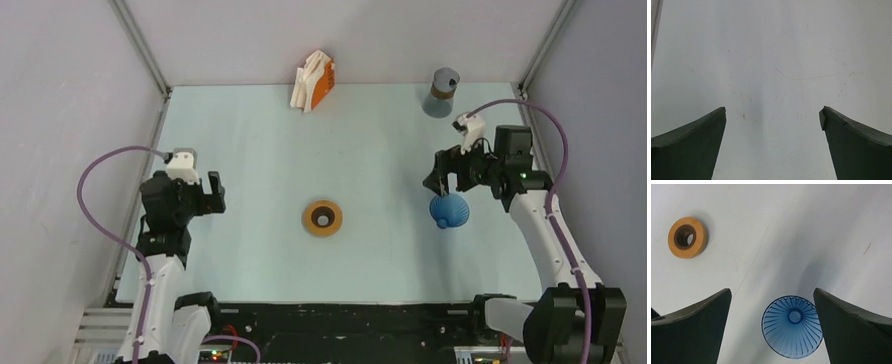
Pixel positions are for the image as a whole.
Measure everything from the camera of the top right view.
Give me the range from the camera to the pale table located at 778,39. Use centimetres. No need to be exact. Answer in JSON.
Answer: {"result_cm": 32}
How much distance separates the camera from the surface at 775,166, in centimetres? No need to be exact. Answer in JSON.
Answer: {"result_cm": 26}
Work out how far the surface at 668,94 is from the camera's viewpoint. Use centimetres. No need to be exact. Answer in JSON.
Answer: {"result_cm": 30}
